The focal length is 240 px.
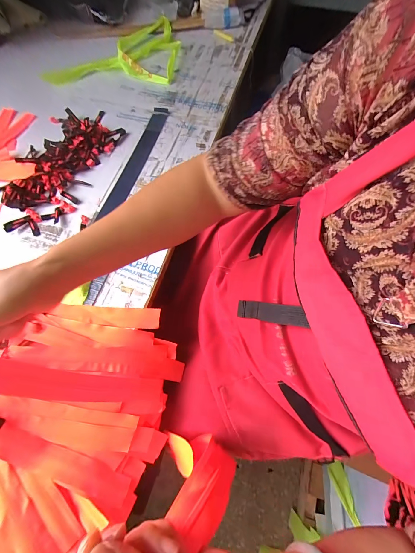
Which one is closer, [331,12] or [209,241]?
[209,241]

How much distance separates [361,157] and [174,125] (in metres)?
0.515

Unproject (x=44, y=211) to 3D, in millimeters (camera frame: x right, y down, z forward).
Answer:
(-331, -133, 487)

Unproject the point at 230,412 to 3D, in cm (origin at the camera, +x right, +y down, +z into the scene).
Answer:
(3.6, 20.9, 36.7)

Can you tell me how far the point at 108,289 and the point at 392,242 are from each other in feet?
1.324

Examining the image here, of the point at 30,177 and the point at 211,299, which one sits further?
the point at 30,177

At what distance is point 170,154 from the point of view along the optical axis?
0.540 m

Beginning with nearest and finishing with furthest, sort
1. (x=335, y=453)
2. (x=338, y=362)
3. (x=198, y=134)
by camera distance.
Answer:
(x=338, y=362), (x=335, y=453), (x=198, y=134)

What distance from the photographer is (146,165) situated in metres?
0.529

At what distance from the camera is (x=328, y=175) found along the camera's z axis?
8.24 inches

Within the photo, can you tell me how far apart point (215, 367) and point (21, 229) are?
46.1 centimetres

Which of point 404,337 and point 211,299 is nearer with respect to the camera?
point 404,337

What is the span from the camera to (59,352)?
357mm

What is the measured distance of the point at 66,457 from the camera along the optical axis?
0.317 meters

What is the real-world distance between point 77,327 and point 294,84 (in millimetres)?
421

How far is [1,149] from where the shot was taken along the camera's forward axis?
53.5 cm

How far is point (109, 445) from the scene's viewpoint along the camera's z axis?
337mm

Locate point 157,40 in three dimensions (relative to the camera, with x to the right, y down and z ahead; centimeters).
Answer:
(-13.7, -64.6, 65.6)

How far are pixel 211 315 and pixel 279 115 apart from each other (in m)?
0.312

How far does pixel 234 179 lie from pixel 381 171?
0.466ft

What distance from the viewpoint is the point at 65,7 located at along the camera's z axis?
29.93 inches

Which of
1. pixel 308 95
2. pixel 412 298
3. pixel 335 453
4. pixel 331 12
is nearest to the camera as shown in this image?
pixel 412 298

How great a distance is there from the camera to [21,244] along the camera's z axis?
0.468 metres
